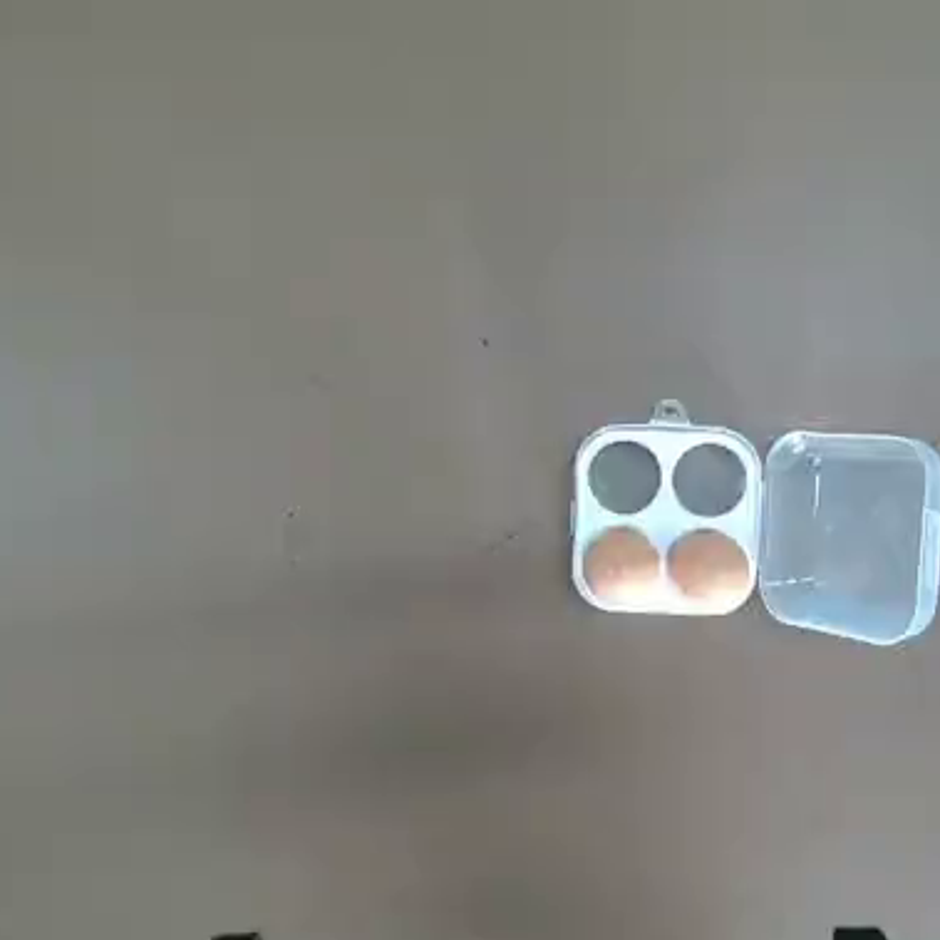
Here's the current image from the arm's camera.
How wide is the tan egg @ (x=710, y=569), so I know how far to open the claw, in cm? I'd say 4.9 centimetres.
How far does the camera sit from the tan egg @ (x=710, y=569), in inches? 20.5 inches or so.
